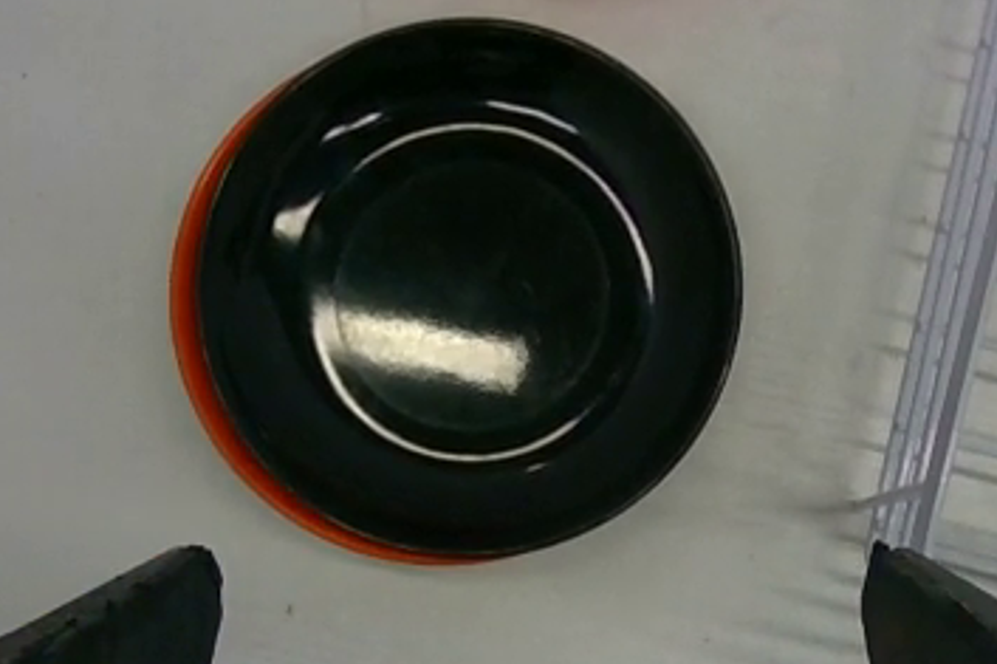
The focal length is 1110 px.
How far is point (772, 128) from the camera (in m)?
0.346
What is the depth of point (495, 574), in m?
0.332
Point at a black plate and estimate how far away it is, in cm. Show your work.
Position in the image: (470, 278)
Endpoints: (199, 288), (738, 288)
Size in pixels = 738 − 199 = 539 px
True size ≈ 14.8 cm
Distance = focal length × true size / size in pixels = 1110 × 14.8 / 539 = 30.5 cm
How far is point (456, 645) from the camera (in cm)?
33.0
